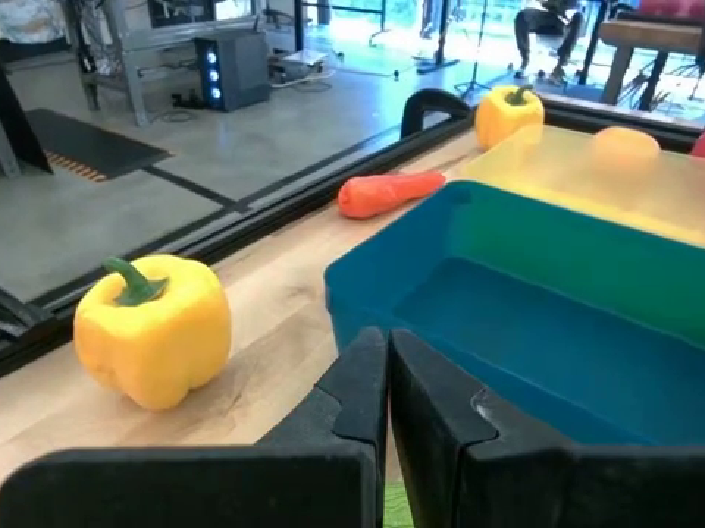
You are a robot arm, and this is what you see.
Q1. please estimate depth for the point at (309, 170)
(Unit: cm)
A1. ~268.8 centimetres

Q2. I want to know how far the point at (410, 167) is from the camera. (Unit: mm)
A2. ~573 millimetres

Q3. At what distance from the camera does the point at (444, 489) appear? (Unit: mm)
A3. ~66 millimetres

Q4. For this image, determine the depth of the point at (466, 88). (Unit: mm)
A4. ~3928 millimetres

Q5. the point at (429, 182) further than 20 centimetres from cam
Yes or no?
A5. Yes

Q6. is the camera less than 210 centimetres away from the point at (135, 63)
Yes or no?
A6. No

